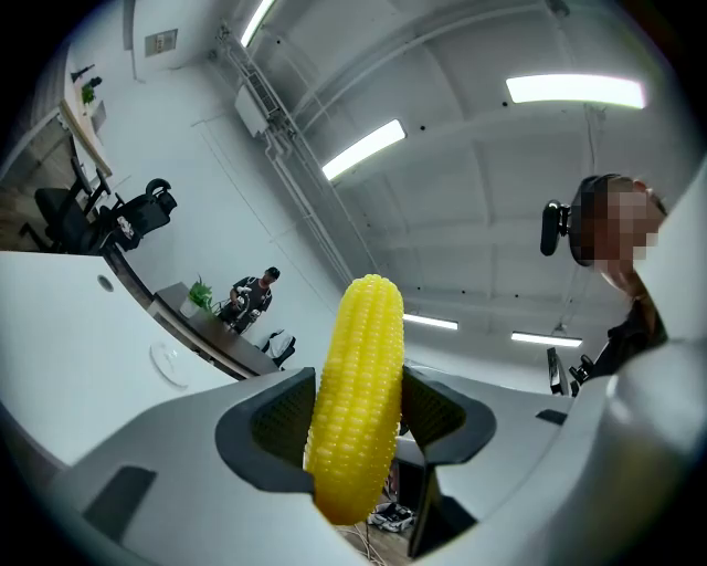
### How far from the point at x=222, y=280 is the point at x=344, y=177? (Unit: m) Round it. Answer in a sentence.
The Euclidean distance from the point at x=344, y=177 to the point at x=222, y=280 measures 2.9 m.

### How much more distant than the point at x=270, y=197 is the point at x=320, y=333? (Unit: m) Round it. Answer in a sentence.
Relative to the camera, the point at x=320, y=333 is deeper than the point at x=270, y=197 by 0.9 m.

### Check which of the point at x=465, y=322 and the point at x=271, y=191 is farther from the camera. Answer in a sentence.
Of the pair the point at x=465, y=322 and the point at x=271, y=191, the one farther out is the point at x=465, y=322.

### In this picture, how far from the camera is the point at x=344, y=177? (Unit: m) Round it. Answer in a sentence.
The estimated depth of the point at x=344, y=177 from the camera is 2.9 m.

### Could you estimate how far the point at x=388, y=195 is from the camera? (Unit: m) Round it. Tell me briefly.
The point at x=388, y=195 sits 2.8 m from the camera.

### For this image, determine the depth of the point at x=222, y=280. (Unit: m) Round it. Answer in a sentence.
The point at x=222, y=280 appears at a camera distance of 2.3 m.

### Say how far the point at x=270, y=197 is from the point at x=465, y=322. (Unit: m) Round it. Answer in a sentence.
A straight line from the point at x=270, y=197 to the point at x=465, y=322 would be 5.0 m long.

